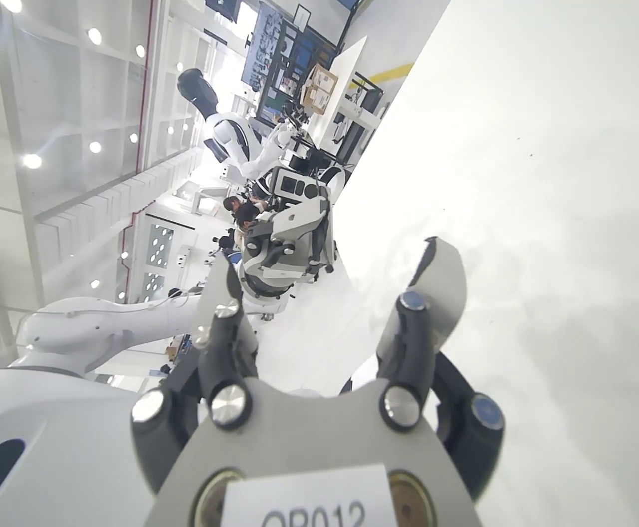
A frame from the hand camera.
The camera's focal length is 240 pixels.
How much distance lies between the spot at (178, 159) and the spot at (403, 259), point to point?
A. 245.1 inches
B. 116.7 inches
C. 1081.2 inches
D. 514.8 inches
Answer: A.
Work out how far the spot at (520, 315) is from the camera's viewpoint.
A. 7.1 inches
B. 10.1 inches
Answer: A.
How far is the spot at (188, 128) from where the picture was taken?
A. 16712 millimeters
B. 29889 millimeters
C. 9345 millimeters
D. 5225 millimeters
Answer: D.
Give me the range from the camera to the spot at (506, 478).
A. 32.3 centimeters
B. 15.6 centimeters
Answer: B.
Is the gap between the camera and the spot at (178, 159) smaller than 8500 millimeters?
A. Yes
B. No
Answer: A.
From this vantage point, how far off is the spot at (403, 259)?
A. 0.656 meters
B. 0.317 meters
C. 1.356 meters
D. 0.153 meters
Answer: B.
